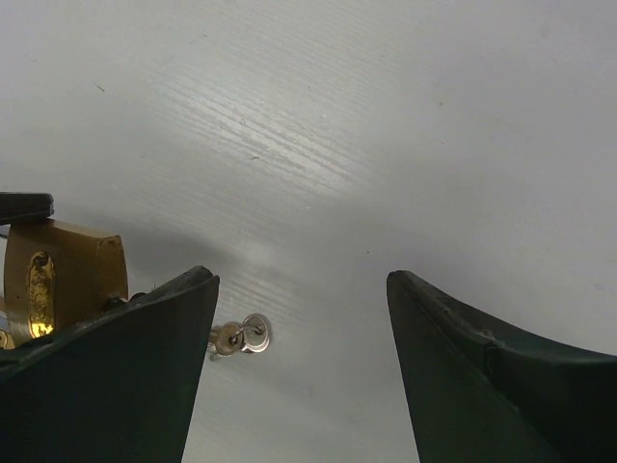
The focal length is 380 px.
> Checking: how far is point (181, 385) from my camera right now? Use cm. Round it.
11
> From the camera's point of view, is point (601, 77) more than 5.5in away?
yes
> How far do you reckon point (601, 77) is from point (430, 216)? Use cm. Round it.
13
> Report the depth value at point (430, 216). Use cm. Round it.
23
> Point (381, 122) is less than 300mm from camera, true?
yes
